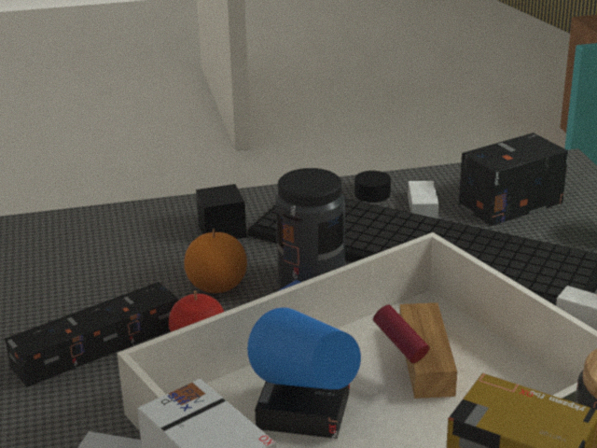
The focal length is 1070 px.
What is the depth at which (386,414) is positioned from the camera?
1.052 metres

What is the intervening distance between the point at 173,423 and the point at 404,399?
34.9cm

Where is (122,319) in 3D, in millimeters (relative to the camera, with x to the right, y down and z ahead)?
(-189, 103, 1147)

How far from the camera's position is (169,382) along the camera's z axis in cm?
107.3

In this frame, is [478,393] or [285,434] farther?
[285,434]

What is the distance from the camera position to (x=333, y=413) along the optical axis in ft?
3.331

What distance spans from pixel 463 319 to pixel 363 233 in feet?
0.684

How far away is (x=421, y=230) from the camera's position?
1.350 metres

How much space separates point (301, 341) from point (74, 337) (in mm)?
279

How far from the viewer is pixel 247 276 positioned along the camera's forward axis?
4.236ft

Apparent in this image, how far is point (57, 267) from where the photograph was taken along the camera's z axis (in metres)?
1.320

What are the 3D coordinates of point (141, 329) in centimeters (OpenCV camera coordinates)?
(-17.2, 11.6, 116.8)

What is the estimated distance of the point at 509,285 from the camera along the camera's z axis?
1.126 metres

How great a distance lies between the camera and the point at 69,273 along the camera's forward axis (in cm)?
130.7

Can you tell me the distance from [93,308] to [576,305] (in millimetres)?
514
